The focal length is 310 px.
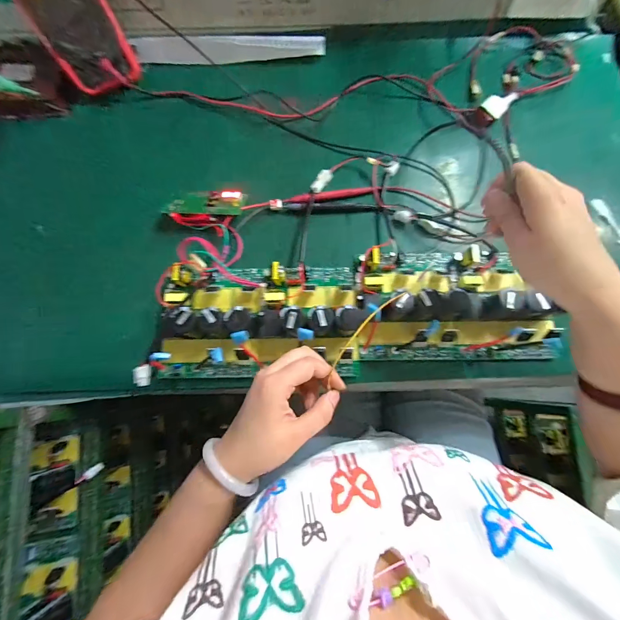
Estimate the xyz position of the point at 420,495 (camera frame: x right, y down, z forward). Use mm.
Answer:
(91, 149, 262)

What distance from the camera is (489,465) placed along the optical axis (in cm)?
28.1

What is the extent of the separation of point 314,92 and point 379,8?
0.149m

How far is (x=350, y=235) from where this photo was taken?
0.423m

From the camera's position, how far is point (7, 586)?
342 mm

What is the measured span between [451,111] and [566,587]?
523 millimetres

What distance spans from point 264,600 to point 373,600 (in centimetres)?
6.7

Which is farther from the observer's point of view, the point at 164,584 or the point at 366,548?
the point at 164,584

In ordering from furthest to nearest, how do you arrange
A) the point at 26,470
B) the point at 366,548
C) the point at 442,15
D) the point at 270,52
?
the point at 270,52, the point at 442,15, the point at 26,470, the point at 366,548

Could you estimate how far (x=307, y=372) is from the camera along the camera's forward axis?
29.4cm

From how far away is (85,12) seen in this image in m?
0.414

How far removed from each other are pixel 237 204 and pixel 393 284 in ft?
0.771

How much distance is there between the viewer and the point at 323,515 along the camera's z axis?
0.841ft

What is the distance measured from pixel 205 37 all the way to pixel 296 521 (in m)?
0.645

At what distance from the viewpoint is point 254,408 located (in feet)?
0.935

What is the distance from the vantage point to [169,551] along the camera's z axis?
0.289 meters

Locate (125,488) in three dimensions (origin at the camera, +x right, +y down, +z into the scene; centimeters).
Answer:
(-31.1, 30.1, 57.9)

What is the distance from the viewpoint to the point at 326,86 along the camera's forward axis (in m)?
0.516

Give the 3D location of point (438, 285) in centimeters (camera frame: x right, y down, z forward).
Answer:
(16.9, -3.4, 39.9)

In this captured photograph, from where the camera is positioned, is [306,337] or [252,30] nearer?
[306,337]

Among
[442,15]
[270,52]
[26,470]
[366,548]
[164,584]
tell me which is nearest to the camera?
[366,548]

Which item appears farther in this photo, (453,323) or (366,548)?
(453,323)

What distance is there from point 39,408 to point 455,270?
53.3cm
